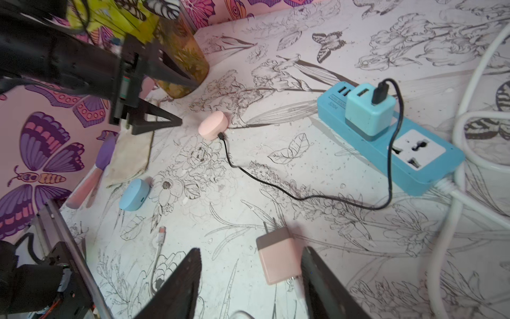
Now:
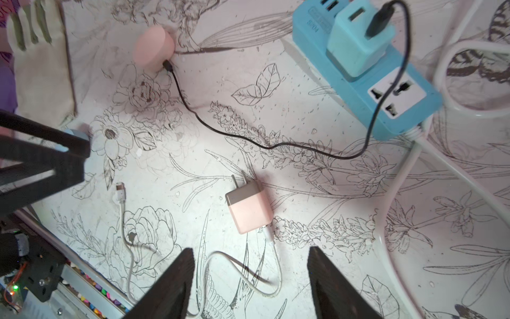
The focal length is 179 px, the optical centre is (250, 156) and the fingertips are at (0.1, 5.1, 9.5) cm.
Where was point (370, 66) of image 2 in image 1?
[385, 128]
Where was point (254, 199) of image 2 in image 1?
[283, 244]
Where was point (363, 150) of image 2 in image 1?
[391, 199]
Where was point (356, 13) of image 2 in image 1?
[362, 91]
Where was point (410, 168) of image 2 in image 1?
[455, 225]
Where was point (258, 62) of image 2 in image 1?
[290, 132]
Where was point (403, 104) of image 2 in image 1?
[425, 158]
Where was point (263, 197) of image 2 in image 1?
[293, 244]
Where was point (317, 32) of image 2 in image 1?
[336, 109]
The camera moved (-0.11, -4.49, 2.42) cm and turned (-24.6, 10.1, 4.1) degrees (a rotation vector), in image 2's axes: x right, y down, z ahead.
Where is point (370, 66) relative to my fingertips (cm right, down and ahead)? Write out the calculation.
In image 1: (385, 128)
Lens distortion: small, but non-square pixels can throw off triangulation
Depth ≈ 15.4 cm
Right of the camera ≈ 10.4 cm
Down from the camera ≈ -7.2 cm
Offset = (right, down, depth) - fingertips = (10.4, -7.2, 15.4) - (0.1, 5.1, 9.5) = (10.3, -12.3, 5.9) cm
Is that point where the fingertips would close? no
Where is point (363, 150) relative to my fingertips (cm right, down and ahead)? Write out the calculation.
In image 1: (391, 199)
Lens distortion: small, but non-square pixels can throw off triangulation
Depth ≈ 18.9 cm
Right of the camera = (x - centre x) · depth / focal length = (363 - 250) · 18.9 / 179 = 11.9 cm
Down from the camera = (y - centre y) · depth / focal length = (150 - 156) · 18.9 / 179 = -0.6 cm
Offset = (right, down, depth) - fingertips = (11.9, -0.6, 18.9) - (0.1, 5.1, 9.5) = (11.8, -5.7, 9.4) cm
Is that point where the fingertips would close? no
